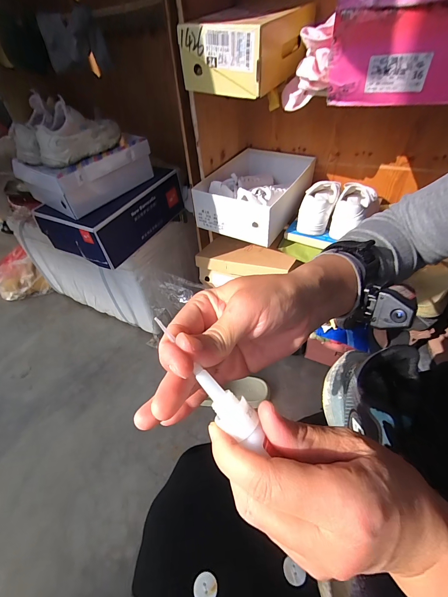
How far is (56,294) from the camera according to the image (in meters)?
1.16

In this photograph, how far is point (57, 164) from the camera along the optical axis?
576mm

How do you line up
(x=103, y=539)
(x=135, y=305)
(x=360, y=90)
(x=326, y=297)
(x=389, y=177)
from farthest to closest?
(x=135, y=305)
(x=389, y=177)
(x=103, y=539)
(x=360, y=90)
(x=326, y=297)

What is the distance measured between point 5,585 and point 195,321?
0.78m

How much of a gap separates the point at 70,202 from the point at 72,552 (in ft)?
2.40

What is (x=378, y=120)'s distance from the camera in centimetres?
61.1

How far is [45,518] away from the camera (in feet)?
2.01

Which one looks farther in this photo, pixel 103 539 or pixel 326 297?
pixel 103 539

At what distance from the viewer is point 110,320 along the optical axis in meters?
1.04

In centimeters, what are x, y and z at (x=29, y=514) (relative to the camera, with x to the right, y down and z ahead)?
(-42.7, 47.3, 61.7)

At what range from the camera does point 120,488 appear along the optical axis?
2.114ft

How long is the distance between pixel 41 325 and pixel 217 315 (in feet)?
3.53

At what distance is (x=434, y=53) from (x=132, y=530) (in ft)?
3.05

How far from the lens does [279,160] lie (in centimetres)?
78.4

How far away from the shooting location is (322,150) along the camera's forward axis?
2.373 feet

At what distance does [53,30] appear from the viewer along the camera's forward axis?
619 millimetres

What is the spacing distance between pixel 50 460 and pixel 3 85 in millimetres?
1047

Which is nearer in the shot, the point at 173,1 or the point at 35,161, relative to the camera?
the point at 173,1

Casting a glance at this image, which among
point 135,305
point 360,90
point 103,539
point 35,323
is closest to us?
point 360,90

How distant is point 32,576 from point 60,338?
0.63 meters

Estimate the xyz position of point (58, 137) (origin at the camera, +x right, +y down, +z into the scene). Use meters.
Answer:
(-0.330, -0.322, 0.561)

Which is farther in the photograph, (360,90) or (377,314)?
(360,90)

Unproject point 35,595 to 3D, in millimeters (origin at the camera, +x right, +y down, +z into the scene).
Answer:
(-358, 565, 536)
